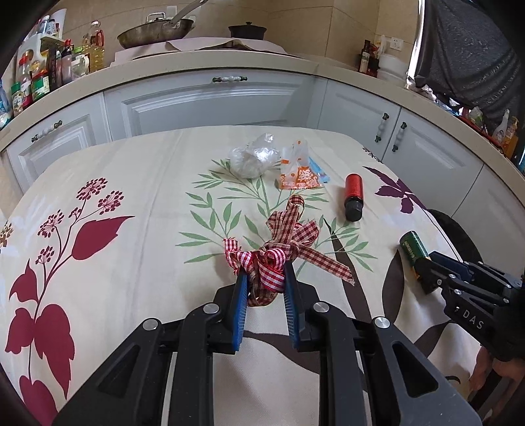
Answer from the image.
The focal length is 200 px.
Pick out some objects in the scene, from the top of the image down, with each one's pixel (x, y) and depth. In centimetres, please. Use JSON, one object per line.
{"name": "white plastic container", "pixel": [384, 75], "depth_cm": 72.2}
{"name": "clear plastic bag", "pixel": [252, 160], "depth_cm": 22.9}
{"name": "orange white plastic packet", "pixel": [296, 173], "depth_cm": 23.7}
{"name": "red bottle", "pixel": [353, 203], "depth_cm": 20.6}

